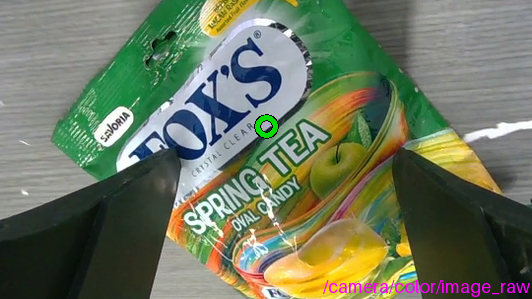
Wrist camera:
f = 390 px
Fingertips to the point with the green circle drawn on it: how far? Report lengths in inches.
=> 0.9 inches
